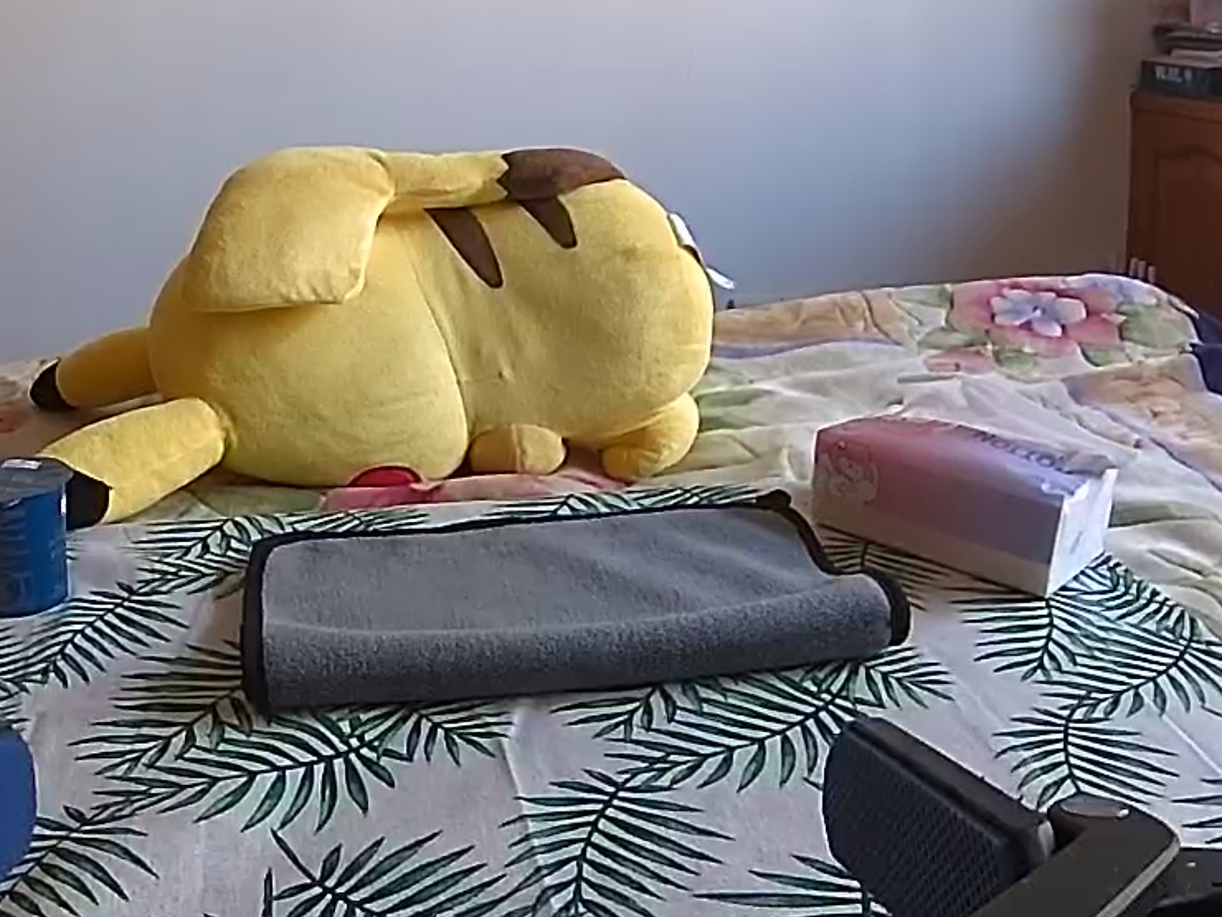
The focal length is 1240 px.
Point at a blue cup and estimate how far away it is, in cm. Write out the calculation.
Position in the image: (10, 534)
Endpoints: (2, 462), (23, 614)
Size in the image = √((23 − 2)² + (614 − 462)²) = 153 px
Physical size ≈ 7.4 cm
Depth = focal length × physical size / size in the image = 1240 × 7.4 / 153 = 60.0 cm
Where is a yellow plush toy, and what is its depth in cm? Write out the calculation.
Position in the image: (428, 344)
Endpoints: (361, 149), (383, 469)
Size in the image = √((383 − 361)² + (469 − 149)²) = 321 px
Physical size ≈ 20.8 cm
Depth = focal length × physical size / size in the image = 1240 × 20.8 / 321 = 80.3 cm
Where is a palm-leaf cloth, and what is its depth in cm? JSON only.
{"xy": [428, 856], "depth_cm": 38.9}
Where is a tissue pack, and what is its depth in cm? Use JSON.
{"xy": [965, 501], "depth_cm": 57.6}
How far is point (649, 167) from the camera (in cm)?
175.5
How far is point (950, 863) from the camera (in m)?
0.103
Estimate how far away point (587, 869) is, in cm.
38.2
